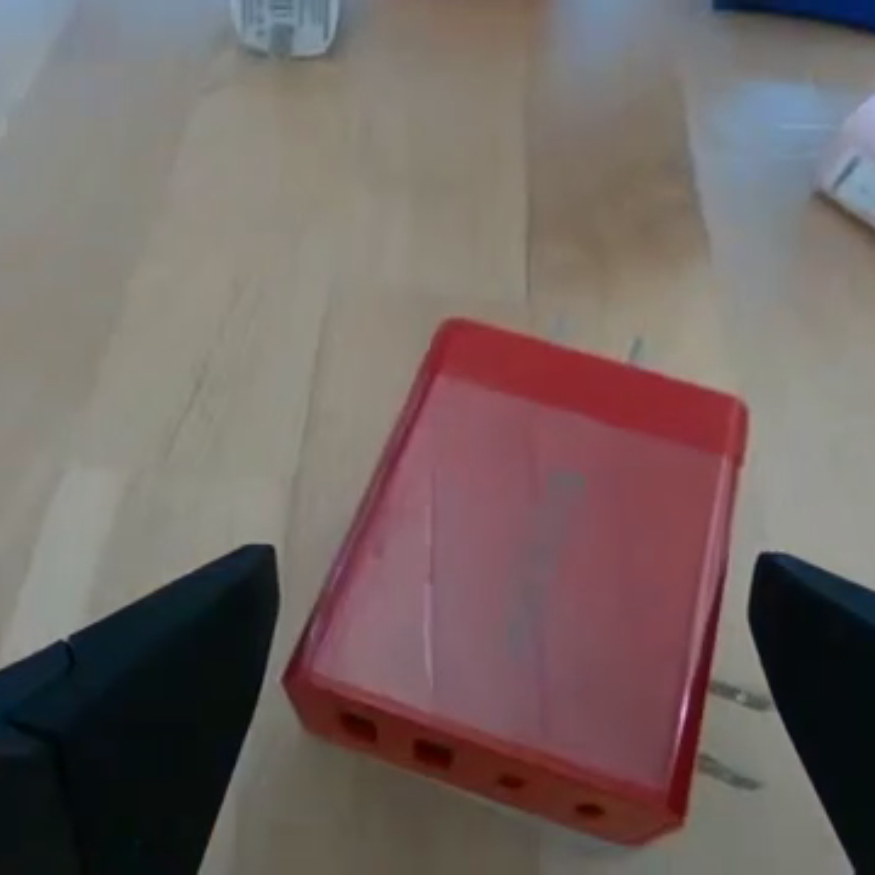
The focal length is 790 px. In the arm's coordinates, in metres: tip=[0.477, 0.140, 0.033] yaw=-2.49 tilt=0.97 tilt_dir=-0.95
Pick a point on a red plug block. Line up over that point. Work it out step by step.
Red plug block: pixel (531, 584)
Going straight down, the gripper lands at: (509, 582)
Gap right in the image ≈ 0.000 m
Gap up in the image ≈ -0.009 m
Image right, in the arm's axes = (cos(yaw), sin(yaw)) = (cos(-2.49), sin(-2.49)) = (-0.795, -0.606)
Image up, in the arm's axes = (-sin(yaw), cos(yaw)) = (0.606, -0.795)
Move = gap right * image right + gap up * image up = 0.000 * (-0.795, -0.606) + (-0.009) * (0.606, -0.795) = (-0.005, 0.007) m
New position = tip + move = (0.477, 0.140) + (-0.005, 0.007) = (0.472, 0.147) m
Distance to move = sqrt((-0.005)^2 + 0.007^2) = 0.009 m
Lined up already (within 0.02 m)? 0.009 < 0.02, so yes
